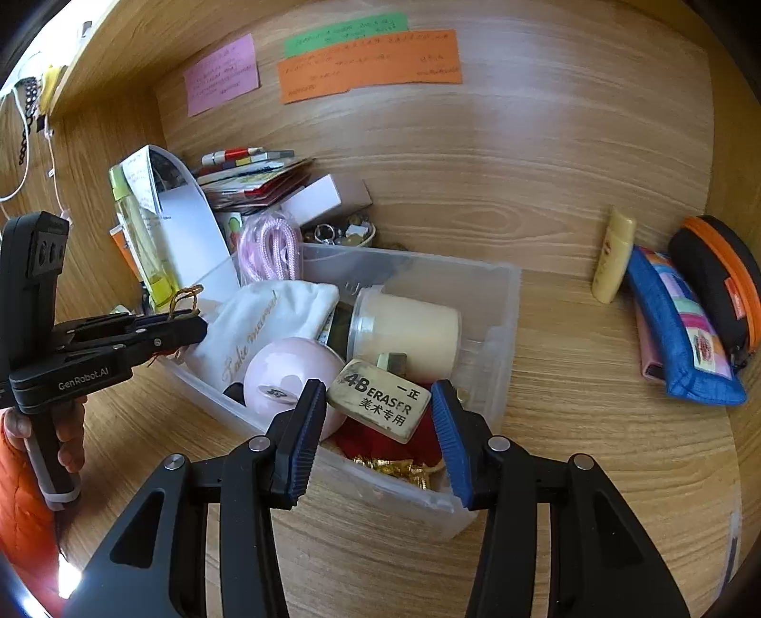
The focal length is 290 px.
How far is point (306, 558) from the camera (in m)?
0.120
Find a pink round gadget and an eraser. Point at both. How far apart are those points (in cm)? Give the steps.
Pink round gadget: at (281, 368), depth ≈ 14.3 cm
Eraser: at (384, 402), depth ≈ 11.5 cm
Gap in the image plane ≈ 5.2 cm
Depth gap = 14.3 - 11.5 = 2.8 cm
Total distance = sqrt(gap in the image plane^2 + depth gap^2) = sqrt(5.2^2 + 2.8^2) = 5.9 cm
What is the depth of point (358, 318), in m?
0.175
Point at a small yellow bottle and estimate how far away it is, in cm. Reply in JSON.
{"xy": [619, 236], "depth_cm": 20.3}
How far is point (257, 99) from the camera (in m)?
0.276
